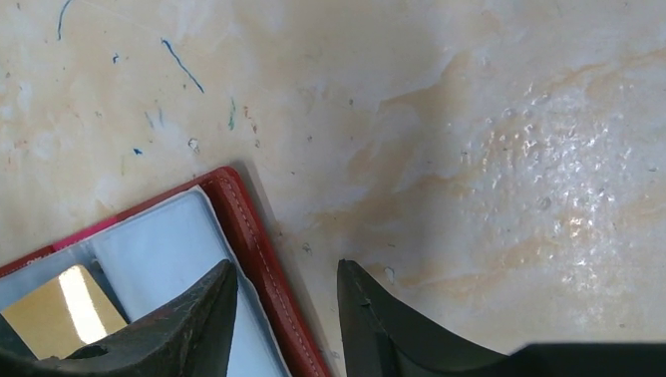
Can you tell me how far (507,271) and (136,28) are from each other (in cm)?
15.4

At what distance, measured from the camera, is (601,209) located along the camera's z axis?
129 mm

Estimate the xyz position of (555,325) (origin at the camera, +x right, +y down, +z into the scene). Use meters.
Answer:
(0.070, 0.043, 0.139)

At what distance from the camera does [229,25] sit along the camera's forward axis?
0.478 ft

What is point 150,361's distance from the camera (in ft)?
0.206

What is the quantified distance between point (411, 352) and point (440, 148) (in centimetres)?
7.9

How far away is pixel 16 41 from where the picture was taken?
0.554 ft

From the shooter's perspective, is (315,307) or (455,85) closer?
(455,85)

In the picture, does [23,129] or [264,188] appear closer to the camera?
[264,188]

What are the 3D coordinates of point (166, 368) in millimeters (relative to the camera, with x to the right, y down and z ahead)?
(-26, 29, 65)

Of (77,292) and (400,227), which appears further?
(77,292)

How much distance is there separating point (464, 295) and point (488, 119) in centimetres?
5.7

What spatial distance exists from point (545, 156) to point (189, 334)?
0.357 feet

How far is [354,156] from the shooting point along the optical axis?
14.4 cm

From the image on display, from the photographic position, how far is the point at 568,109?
0.126m

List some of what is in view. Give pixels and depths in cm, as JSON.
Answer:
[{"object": "table", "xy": [496, 117], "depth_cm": 13.1}]

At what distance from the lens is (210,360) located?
9.8cm

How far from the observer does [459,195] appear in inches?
5.44
